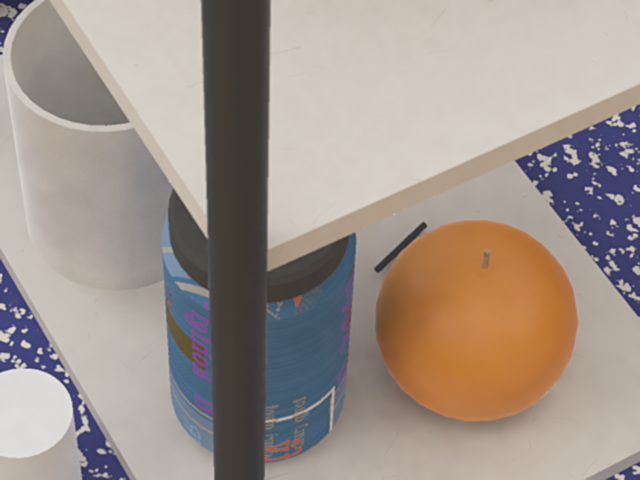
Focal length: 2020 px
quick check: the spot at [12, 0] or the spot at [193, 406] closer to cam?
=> spot at [193, 406]
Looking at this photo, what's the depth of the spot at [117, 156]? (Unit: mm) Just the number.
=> 799
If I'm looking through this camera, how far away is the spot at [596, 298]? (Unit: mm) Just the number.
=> 878
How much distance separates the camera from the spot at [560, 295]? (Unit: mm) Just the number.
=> 801
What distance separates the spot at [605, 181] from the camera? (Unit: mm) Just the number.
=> 930
